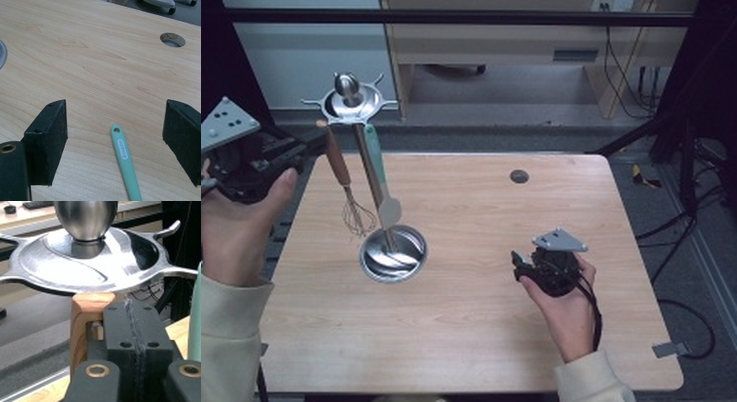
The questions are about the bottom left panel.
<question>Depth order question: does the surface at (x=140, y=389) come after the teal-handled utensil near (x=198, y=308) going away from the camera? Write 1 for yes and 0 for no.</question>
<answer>0</answer>
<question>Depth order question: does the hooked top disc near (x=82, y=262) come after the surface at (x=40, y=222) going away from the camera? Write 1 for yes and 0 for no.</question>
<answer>0</answer>
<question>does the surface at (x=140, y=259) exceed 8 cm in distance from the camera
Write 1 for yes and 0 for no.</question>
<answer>1</answer>
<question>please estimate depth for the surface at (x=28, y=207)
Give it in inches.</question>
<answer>Close to 62.7 in.</answer>
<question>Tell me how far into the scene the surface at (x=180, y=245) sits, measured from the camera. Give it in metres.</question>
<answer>Roughly 1.536 m.</answer>
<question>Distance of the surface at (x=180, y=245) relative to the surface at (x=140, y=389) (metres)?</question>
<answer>1.545 m or so.</answer>
